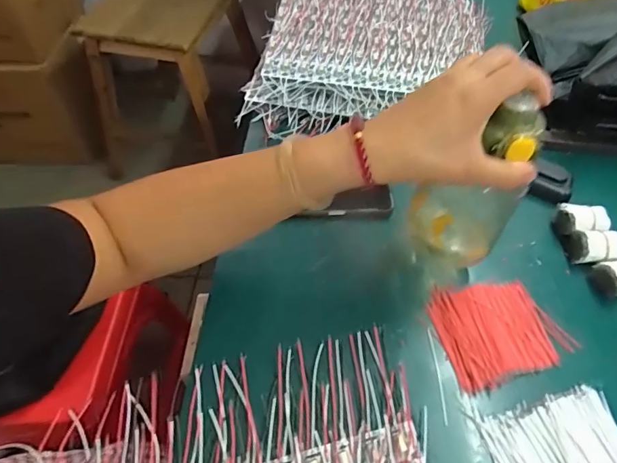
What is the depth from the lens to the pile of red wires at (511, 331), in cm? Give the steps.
Edges: (457, 383), (577, 342)
Real span across the view ≈ 12.0 cm
Span in the image = √((577 − 457)² + (383 − 342)²) = 127 px
Focal length ≈ 450 px
Depth = focal length × real span ÷ span in the image = 450 × 12.0 ÷ 127 = 42.5 cm
